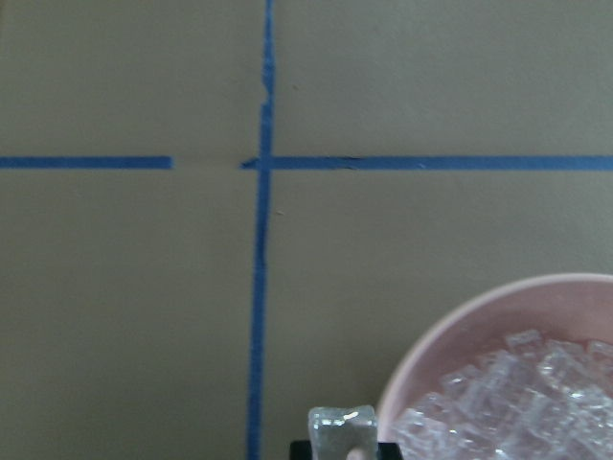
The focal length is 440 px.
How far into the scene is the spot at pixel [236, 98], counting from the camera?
34.1cm from the camera.
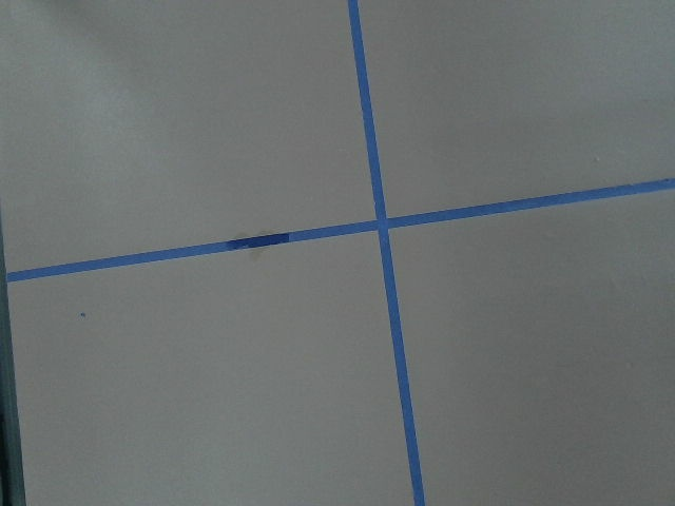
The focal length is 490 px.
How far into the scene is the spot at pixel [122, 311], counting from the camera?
49.7cm from the camera.
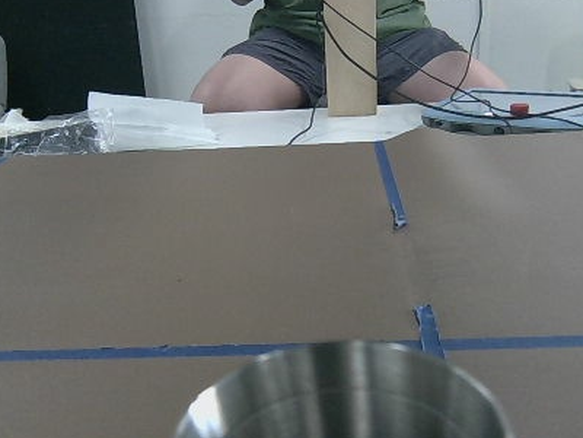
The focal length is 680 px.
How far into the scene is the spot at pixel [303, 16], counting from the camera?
157.5cm from the camera.
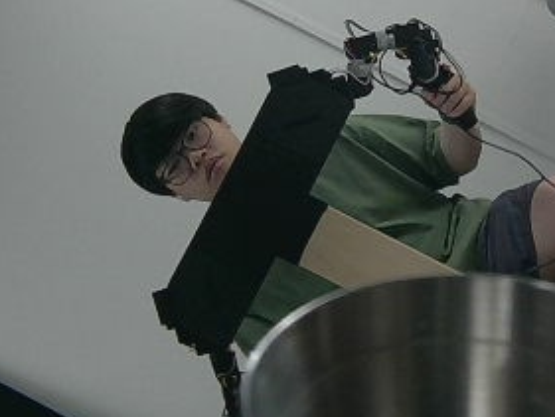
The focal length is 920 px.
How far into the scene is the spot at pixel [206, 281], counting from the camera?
132.5cm from the camera.
